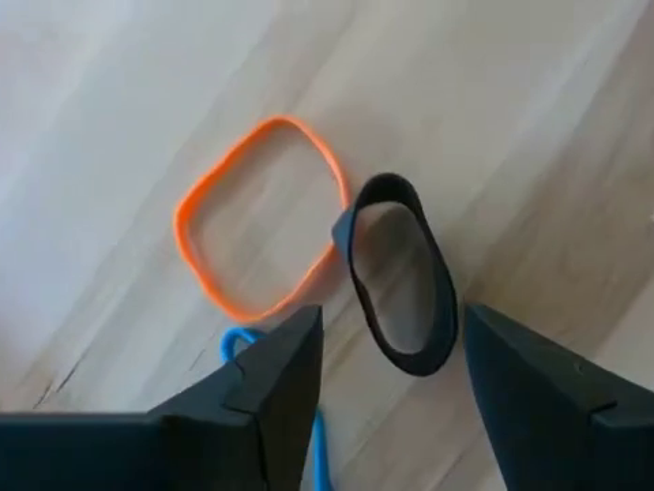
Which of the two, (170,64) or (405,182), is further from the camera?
(170,64)

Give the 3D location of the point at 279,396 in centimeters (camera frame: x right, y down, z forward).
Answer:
(-0.7, 2.3, 6.7)

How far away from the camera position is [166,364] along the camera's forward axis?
153 millimetres

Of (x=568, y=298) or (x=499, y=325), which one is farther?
(x=568, y=298)

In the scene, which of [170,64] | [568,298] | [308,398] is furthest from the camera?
[170,64]

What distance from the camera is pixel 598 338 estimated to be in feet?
0.406

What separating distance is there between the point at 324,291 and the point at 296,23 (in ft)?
0.282

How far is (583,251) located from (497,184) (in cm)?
3.2

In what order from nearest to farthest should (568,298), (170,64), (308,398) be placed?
1. (308,398)
2. (568,298)
3. (170,64)

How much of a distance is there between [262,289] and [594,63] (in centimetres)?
12.2

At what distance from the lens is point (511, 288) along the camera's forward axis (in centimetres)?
12.9

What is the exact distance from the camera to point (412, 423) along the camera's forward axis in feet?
0.445

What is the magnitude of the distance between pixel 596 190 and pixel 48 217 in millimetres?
181

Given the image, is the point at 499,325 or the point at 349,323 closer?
the point at 499,325

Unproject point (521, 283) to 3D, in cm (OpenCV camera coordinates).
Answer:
(5.8, 1.1, 12.8)

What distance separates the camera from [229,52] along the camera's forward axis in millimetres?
147

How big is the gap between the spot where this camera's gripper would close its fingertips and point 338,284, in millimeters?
36

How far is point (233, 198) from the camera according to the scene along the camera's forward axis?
0.147m

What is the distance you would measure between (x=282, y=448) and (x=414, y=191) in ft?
0.269

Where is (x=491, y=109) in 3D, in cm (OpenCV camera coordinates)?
(4.9, -4.1, 13.0)

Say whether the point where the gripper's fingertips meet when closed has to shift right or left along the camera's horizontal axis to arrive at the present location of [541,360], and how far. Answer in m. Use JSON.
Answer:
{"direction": "right", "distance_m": 0.018}

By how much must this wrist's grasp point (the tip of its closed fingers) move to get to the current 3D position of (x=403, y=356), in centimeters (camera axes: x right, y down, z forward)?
(0.5, 1.4, 2.4)

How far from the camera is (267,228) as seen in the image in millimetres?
145

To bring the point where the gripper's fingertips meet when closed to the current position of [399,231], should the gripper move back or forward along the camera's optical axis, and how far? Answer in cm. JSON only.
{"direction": "forward", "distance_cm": 2.7}

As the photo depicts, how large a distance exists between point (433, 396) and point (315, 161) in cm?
8.2

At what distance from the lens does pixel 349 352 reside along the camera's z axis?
0.140 metres

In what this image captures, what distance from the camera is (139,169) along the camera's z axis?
15.5 cm
